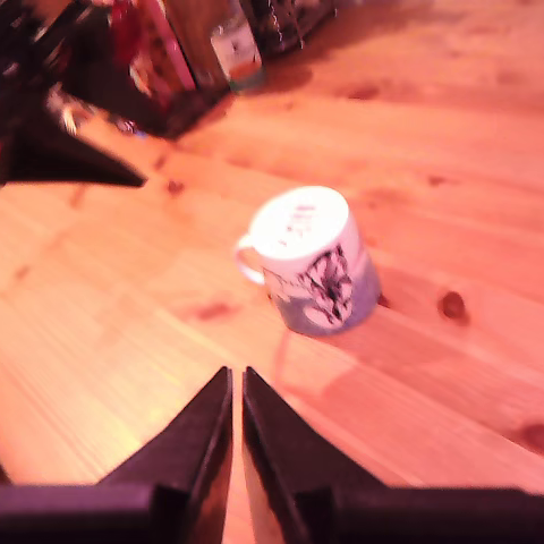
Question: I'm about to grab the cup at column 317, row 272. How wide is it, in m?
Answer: ~0.077 m

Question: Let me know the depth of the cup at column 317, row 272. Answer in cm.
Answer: ~34.3 cm

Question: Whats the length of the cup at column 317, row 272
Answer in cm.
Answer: ~10.9 cm

